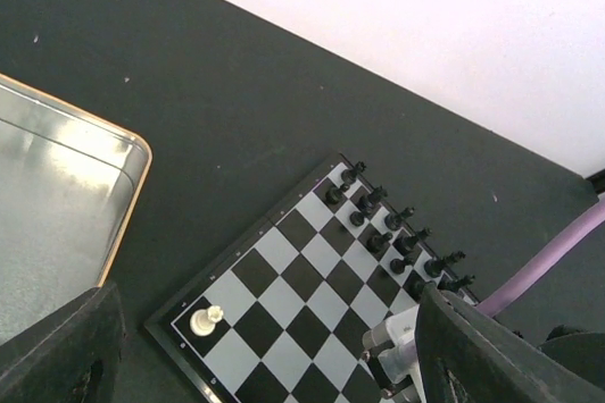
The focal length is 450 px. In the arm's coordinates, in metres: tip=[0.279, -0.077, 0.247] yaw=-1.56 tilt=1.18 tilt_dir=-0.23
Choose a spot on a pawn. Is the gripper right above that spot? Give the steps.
Pawn: at (395, 219)
Going straight down, the gripper lands: below the image
Gap right in the image ≈ 0.259 m
Gap up in the image ≈ 0.206 m
Image right, in the arm's axes = (cos(yaw), sin(yaw)) = (cos(-1.56), sin(-1.56)) = (0.011, -1.000)
Image up, in the arm's axes = (-sin(yaw), cos(yaw)) = (1.000, 0.011)
Move = gap right × image right + gap up × image up = 0.259 × (0.011, -1.000) + 0.206 × (1.000, 0.011) = (0.209, -0.257) m
Goal = tip + move = (0.279, -0.077) + (0.209, -0.257) = (0.488, -0.334) m
Length of the move = √(0.209² + (-0.257)²) = 0.331 m
Lined up (within 0.02 m)? 0.331 ≥ 0.02, so no
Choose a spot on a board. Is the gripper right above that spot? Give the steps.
Board: at (298, 286)
Going straight down, the gripper lands: below the image
Gap right in the image ≈ 0.147 m
Gap up in the image ≈ 0.115 m
Image right, in the arm's axes = (cos(yaw), sin(yaw)) = (cos(-1.56), sin(-1.56)) = (0.011, -1.000)
Image up, in the arm's axes = (-sin(yaw), cos(yaw)) = (1.000, 0.011)
Move = gap right × image right + gap up × image up = 0.147 × (0.011, -1.000) + 0.115 × (1.000, 0.011) = (0.117, -0.146) m
Goal = tip + move = (0.279, -0.077) + (0.117, -0.146) = (0.396, -0.223) m
Length of the move = √(0.117² + (-0.146)²) = 0.187 m
Lined up (within 0.02 m)? 0.187 ≥ 0.02, so no
